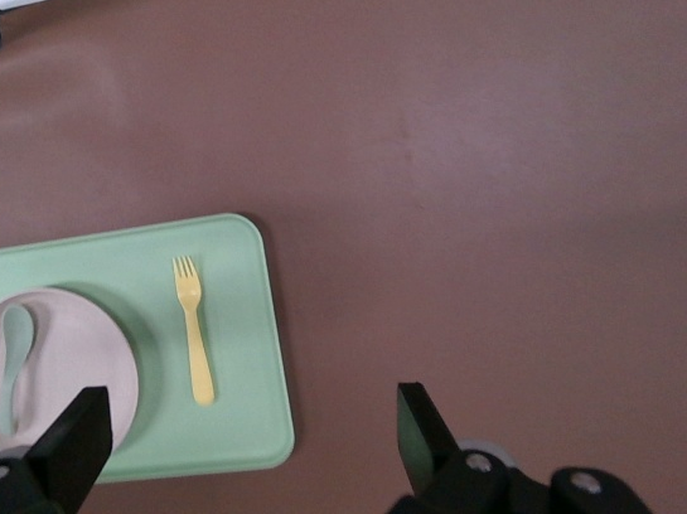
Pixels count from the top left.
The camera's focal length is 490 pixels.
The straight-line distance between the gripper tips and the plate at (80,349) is 0.434 m.
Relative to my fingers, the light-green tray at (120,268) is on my left.
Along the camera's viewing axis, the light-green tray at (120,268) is 0.520 m out.
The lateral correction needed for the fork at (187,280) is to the left.
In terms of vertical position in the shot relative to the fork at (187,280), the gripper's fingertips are further down.
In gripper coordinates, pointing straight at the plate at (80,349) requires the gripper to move down.
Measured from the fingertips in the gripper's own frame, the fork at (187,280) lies 0.090 m to the left, 0.050 m down and 0.345 m forward.
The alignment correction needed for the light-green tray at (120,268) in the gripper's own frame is 0.163 m to the left and 0.041 m down.
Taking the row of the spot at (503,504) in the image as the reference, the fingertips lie above it.
